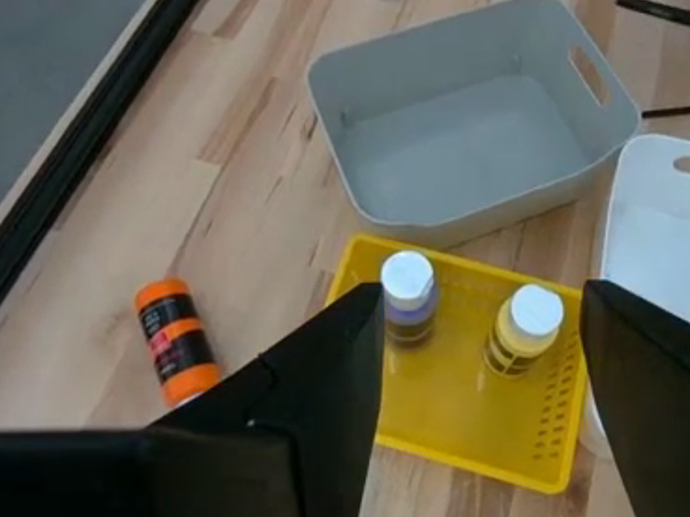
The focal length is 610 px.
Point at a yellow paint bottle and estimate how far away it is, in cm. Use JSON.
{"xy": [527, 328], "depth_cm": 30.5}
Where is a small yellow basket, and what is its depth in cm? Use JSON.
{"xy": [490, 424], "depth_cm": 37.6}
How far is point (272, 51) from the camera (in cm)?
51.6
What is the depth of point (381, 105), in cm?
47.4
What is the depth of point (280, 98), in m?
0.493
